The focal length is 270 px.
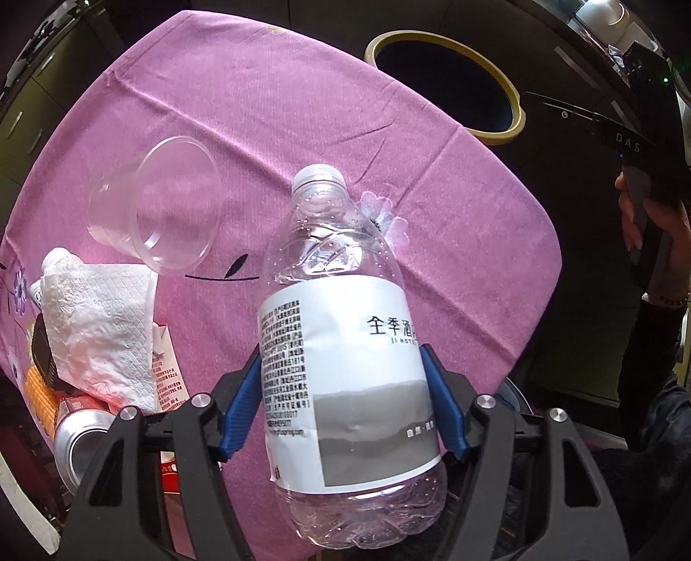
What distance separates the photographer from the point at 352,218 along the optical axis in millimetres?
115

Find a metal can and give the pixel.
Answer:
(82,436)

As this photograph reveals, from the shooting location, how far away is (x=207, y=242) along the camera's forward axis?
0.516 ft

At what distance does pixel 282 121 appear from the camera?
171 millimetres

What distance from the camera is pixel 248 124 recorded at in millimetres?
169

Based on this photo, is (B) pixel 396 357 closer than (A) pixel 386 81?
Yes

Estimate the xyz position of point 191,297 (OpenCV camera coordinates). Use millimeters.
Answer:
(-99, 10, 153)

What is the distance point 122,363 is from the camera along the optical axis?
0.110 m

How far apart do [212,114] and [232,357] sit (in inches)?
7.57

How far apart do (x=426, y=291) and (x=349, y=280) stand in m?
0.087

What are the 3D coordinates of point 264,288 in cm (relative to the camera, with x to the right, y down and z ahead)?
(-3.2, 0.2, 10.6)

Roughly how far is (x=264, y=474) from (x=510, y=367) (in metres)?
0.190

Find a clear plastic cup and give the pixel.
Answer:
(160, 207)

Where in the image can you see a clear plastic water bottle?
(341,345)

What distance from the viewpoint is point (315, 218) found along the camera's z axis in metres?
0.113

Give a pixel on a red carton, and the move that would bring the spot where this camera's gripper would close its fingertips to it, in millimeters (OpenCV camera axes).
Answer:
(166, 380), offset (-119, 31, 11)

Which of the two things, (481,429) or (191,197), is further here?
(191,197)

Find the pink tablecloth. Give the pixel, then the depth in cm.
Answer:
(302, 108), 17.3 cm

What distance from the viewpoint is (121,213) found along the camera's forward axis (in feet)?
0.509

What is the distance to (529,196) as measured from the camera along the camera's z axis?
0.178 m

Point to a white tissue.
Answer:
[95,328]

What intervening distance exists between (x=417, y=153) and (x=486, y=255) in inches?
3.51

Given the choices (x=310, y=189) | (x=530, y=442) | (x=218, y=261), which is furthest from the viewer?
(x=218, y=261)
